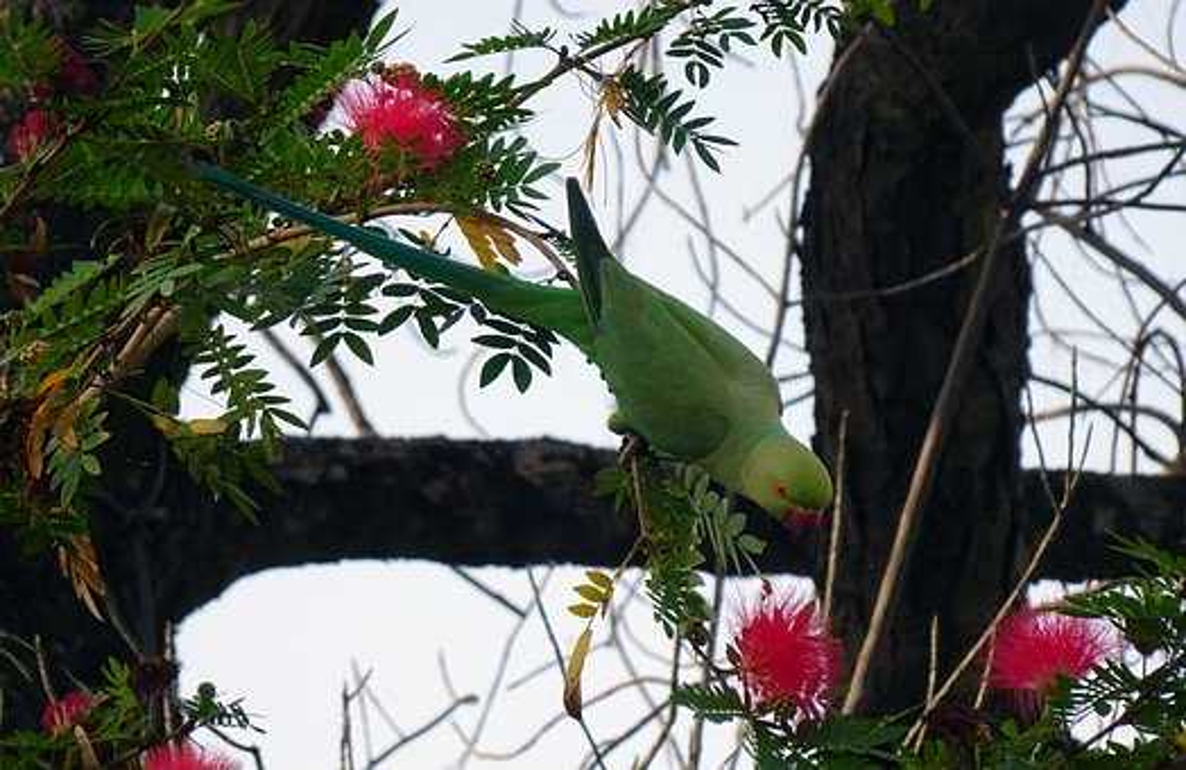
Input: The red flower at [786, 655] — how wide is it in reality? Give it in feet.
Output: about 0.2 feet
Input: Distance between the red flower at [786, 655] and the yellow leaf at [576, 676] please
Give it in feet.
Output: about 0.5 feet
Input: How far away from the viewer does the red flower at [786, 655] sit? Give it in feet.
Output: about 5.7 feet
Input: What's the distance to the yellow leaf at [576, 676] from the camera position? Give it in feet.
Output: about 6.1 feet
